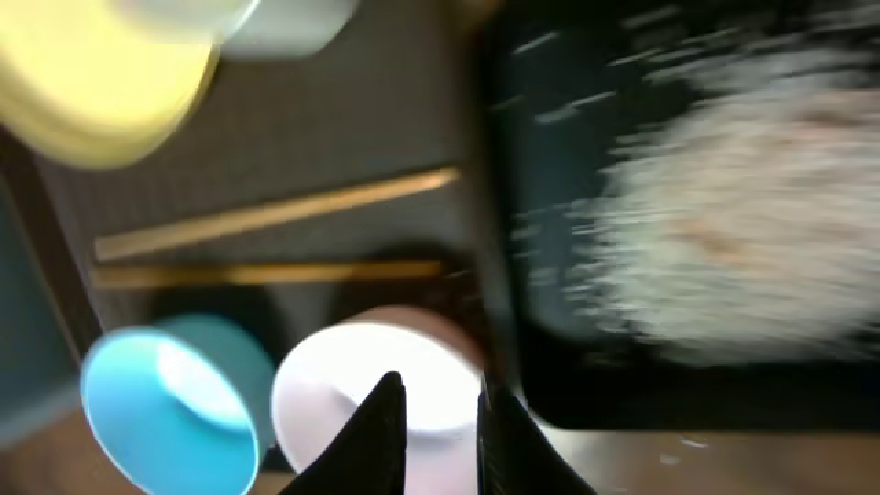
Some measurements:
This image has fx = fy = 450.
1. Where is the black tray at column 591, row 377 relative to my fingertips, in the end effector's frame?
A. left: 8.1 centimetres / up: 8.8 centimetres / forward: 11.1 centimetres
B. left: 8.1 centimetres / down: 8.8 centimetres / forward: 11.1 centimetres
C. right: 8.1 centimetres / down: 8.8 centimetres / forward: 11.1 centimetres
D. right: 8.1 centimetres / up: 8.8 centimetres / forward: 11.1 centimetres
C
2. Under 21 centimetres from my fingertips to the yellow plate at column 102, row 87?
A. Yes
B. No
B
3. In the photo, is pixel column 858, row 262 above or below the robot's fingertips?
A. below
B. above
B
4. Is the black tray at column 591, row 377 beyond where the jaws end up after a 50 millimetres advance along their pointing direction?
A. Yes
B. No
A
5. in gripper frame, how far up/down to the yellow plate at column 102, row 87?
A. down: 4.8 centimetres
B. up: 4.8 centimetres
B
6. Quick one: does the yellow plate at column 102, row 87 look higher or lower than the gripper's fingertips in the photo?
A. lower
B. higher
B
